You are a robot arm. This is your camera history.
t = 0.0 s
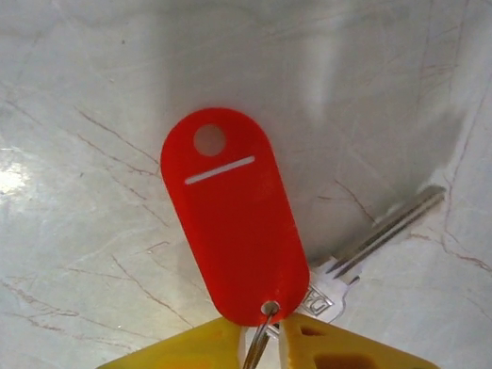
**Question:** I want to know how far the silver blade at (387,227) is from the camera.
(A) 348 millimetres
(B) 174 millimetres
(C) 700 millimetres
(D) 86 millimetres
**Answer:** D

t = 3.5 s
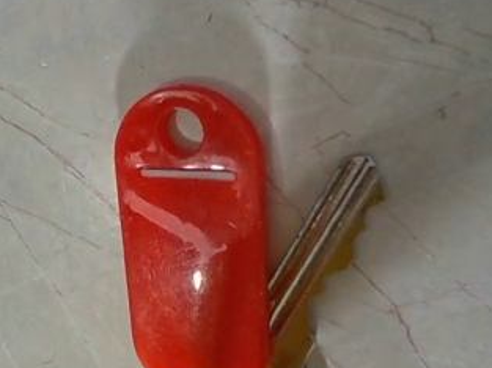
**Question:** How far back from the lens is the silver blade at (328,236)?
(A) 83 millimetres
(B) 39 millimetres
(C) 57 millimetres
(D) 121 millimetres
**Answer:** A

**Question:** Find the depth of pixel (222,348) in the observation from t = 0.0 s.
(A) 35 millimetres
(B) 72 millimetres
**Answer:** B

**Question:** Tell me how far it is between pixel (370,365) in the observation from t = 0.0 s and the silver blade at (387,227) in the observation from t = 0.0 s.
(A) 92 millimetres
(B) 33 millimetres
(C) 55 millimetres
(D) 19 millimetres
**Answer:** B

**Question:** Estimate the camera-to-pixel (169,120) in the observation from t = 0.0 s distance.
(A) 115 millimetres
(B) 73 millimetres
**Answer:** B

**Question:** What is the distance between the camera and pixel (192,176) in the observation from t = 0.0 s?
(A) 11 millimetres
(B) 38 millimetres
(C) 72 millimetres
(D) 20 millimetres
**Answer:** C

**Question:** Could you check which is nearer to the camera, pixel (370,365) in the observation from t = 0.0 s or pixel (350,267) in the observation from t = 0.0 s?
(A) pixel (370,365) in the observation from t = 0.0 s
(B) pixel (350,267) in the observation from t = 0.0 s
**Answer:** A

